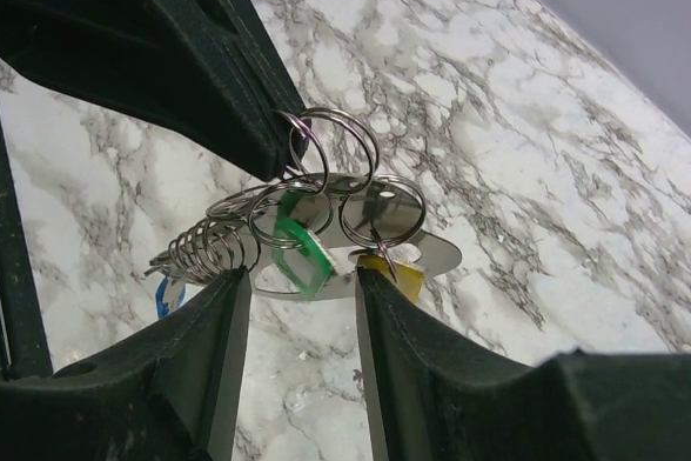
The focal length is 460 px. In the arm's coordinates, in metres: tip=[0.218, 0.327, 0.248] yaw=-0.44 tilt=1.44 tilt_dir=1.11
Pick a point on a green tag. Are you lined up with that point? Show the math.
Green tag: at (306, 265)
Where the gripper would land if lowered vertically: (300, 281)
Gap right in the image ≈ 0.001 m
Gap up in the image ≈ 0.002 m
Image right, in the arm's axes = (cos(yaw), sin(yaw)) = (cos(-0.44), sin(-0.44)) = (0.905, -0.426)
Image up, in the arm's axes = (-sin(yaw), cos(yaw)) = (0.426, 0.905)
Move = gap right * image right + gap up * image up = 0.001 * (0.905, -0.426) + 0.002 * (0.426, 0.905) = (0.002, 0.001) m
Target = tip + move = (0.218, 0.327) + (0.002, 0.001) = (0.220, 0.328) m
Distance to move = sqrt(0.002^2 + 0.001^2) = 0.002 m
Lined up (within 0.02 m)? 0.002 < 0.02, so yes
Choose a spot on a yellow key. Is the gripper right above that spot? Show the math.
Yellow key: at (410, 276)
Where the gripper would land if lowered vertically: (300, 281)
Gap right in the image ≈ 0.037 m
Gap up in the image ≈ 0.002 m
Image right, in the arm's axes = (cos(yaw), sin(yaw)) = (cos(-0.44), sin(-0.44)) = (0.905, -0.426)
Image up, in the arm's axes = (-sin(yaw), cos(yaw)) = (0.426, 0.905)
Move = gap right * image right + gap up * image up = 0.037 * (0.905, -0.426) + 0.002 * (0.426, 0.905) = (0.034, -0.014) m
Target = tip + move = (0.218, 0.327) + (0.034, -0.014) = (0.252, 0.313) m
Distance to move = sqrt(0.034^2 + (-0.014)^2) = 0.037 m
Lined up (within 0.02 m)? 0.037 >= 0.02, so no
